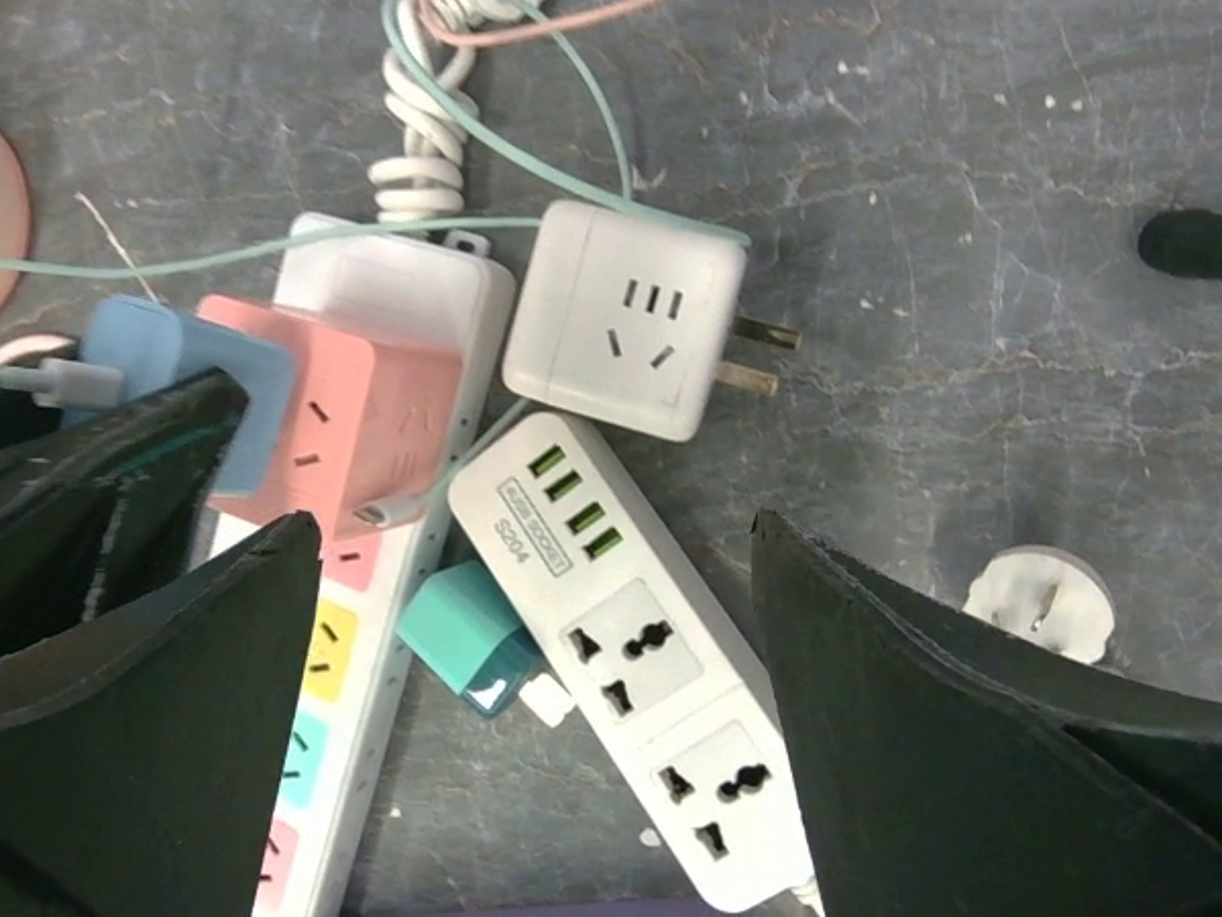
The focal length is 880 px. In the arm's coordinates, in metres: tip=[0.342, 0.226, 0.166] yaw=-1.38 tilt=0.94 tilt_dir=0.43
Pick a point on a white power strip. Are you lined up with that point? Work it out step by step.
White power strip: at (650, 657)
Where the gripper would land, going straight down: (682, 488)
Error right in the image ≈ -0.006 m
Error up in the image ≈ -0.050 m
Image right, in the arm's axes = (cos(yaw), sin(yaw)) = (cos(-1.38), sin(-1.38)) = (0.190, -0.982)
Image up, in the arm's axes = (-sin(yaw), cos(yaw)) = (0.982, 0.190)
Move = error right × image right + error up × image up = -0.006 × (0.190, -0.982) + (-0.050) × (0.982, 0.190) = (-0.050, -0.004) m
New position = tip + move = (0.342, 0.226) + (-0.050, -0.004) = (0.292, 0.222) m
Distance to move = √((-0.050)² + (-0.004)²) = 0.050 m
Lined up (within 0.02 m)? 0.050 ≥ 0.02, so no
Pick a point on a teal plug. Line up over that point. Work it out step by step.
Teal plug: at (465, 632)
Where the gripper would land, going straight down: (682, 488)
Error right in the image ≈ -0.064 m
Error up in the image ≈ -0.045 m
Image right, in the arm's axes = (cos(yaw), sin(yaw)) = (cos(-1.38), sin(-1.38)) = (0.190, -0.982)
Image up, in the arm's axes = (-sin(yaw), cos(yaw)) = (0.982, 0.190)
Move = error right × image right + error up × image up = -0.064 × (0.190, -0.982) + (-0.045) × (0.982, 0.190) = (-0.056, 0.054) m
New position = tip + move = (0.342, 0.226) + (-0.056, 0.054) = (0.286, 0.280) m
Distance to move = √((-0.056)² + 0.054²) = 0.078 m
Lined up to begin with (within 0.02 m)? 0.078 ≥ 0.02, so no
